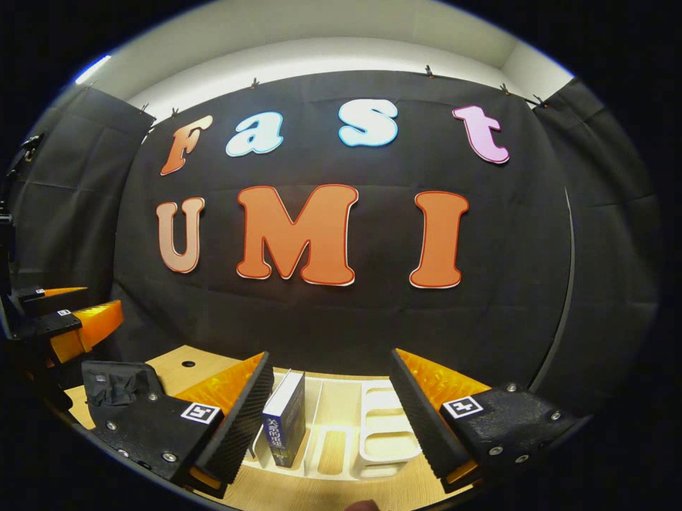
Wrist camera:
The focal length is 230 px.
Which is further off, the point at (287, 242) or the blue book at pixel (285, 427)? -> point at (287, 242)
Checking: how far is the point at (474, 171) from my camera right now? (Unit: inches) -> 22.1
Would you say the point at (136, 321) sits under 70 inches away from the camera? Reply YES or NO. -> YES.
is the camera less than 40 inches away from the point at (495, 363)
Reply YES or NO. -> YES.
